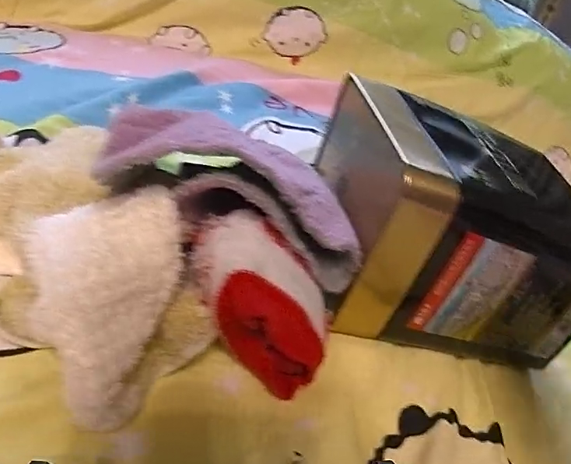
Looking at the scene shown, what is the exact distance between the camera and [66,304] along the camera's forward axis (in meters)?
0.14

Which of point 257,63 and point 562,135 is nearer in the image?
point 257,63

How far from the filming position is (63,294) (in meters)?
0.14

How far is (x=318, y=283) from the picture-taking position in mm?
202

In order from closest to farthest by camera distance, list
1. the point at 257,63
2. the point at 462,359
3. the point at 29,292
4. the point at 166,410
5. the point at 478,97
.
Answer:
the point at 29,292, the point at 166,410, the point at 462,359, the point at 257,63, the point at 478,97

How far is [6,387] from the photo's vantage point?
14.8 centimetres

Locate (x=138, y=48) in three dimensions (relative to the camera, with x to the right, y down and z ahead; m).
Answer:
(-0.140, -0.193, 0.451)

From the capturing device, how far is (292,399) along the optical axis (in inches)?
7.47

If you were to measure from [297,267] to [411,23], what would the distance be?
51.1 cm

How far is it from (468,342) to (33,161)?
222 millimetres

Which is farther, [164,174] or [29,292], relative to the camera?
[164,174]

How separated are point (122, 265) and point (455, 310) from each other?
151 millimetres

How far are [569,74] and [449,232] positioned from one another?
0.63 m

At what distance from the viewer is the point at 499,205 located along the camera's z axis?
0.622 ft

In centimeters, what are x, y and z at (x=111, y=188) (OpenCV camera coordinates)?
(-6.3, -1.8, 16.9)

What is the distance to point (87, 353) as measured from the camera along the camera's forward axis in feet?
0.44

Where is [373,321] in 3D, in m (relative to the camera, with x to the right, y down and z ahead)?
(0.041, 0.041, 0.220)

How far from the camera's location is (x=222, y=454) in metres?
0.16

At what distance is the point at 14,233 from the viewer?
0.506 ft

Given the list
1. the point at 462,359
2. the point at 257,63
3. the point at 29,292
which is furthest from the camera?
the point at 257,63

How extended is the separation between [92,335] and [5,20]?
0.47m

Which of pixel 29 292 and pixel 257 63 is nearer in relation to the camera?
pixel 29 292

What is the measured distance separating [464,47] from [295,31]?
0.24 meters
